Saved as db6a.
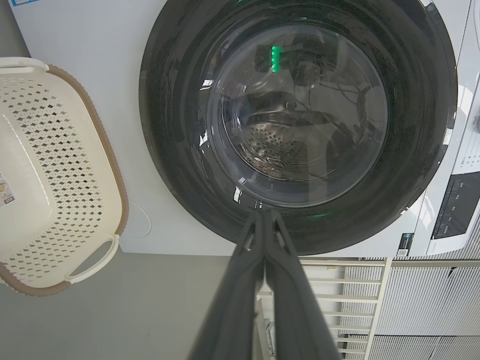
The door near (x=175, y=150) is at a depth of thirty-nine centimetres.
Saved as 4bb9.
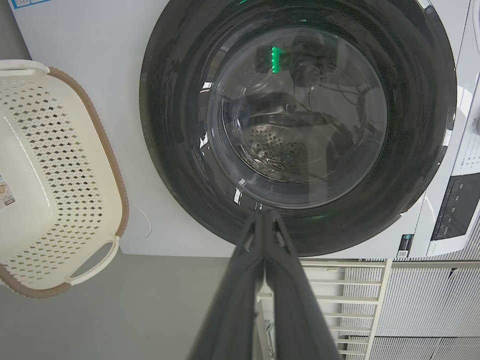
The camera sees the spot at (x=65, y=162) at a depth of forty-five centimetres.
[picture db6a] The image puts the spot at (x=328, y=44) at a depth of thirty-two centimetres.
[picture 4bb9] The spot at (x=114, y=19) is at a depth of thirty-five centimetres.
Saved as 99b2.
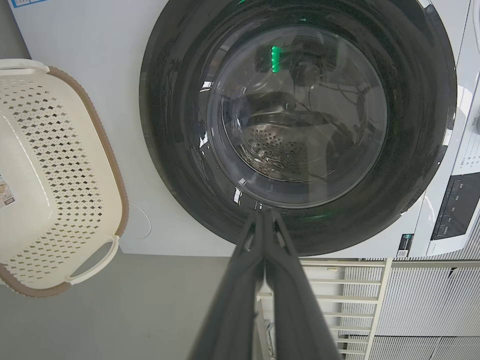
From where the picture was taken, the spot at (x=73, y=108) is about forty centimetres away.
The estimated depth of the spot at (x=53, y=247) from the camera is forty-two centimetres.
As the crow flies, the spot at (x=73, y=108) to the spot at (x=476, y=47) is fifty-eight centimetres.
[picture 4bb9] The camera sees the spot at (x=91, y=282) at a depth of fifty-four centimetres.
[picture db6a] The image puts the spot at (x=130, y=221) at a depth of fifty-five centimetres.
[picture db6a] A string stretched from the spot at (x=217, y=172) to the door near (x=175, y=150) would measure seven centimetres.
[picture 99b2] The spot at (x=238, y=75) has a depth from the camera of thirty-seven centimetres.
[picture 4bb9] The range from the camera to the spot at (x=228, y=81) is thirty-eight centimetres.
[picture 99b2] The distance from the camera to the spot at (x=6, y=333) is thirty-eight centimetres.
